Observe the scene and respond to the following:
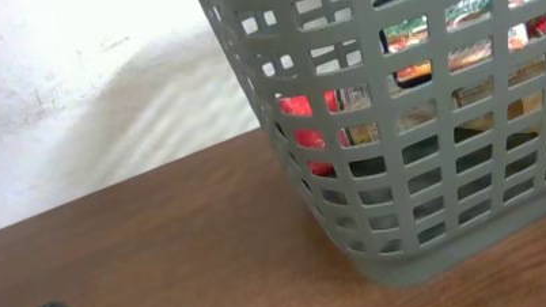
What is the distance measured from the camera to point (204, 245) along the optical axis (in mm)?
444

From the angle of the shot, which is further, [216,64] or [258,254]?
[216,64]

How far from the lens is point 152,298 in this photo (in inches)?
15.79

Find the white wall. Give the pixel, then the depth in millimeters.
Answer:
(35, 60), 556 millimeters

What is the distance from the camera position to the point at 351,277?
1.114 feet

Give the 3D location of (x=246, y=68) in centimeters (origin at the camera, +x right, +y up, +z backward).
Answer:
(-1.4, 4.7, -25.1)

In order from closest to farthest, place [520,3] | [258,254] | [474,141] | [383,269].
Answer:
[520,3]
[474,141]
[383,269]
[258,254]

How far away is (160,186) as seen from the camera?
0.584m

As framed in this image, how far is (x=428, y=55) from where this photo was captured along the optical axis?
0.213 metres

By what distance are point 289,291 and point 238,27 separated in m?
0.217

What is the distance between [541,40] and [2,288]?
547mm

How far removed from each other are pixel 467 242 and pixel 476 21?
16.8cm

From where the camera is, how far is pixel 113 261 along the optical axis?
47.1 cm

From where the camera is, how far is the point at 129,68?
580 mm

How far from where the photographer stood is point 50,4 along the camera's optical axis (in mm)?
535

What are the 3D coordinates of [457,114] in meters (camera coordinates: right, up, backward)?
(0.102, 0.022, -0.235)

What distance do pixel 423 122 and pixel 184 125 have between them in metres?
0.439

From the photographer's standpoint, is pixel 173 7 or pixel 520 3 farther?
pixel 173 7
